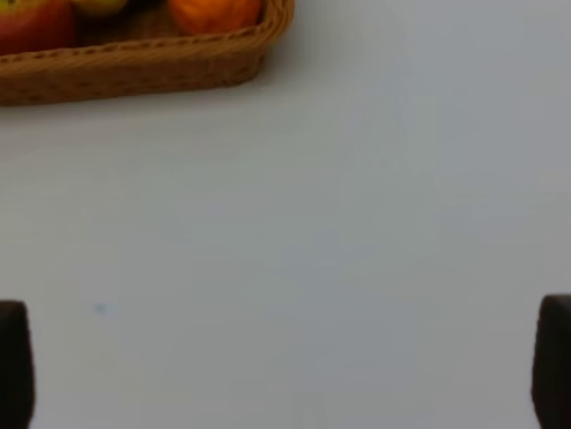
* **fingertip distance (the light basket near [105, 74]) (centimeters):** 42
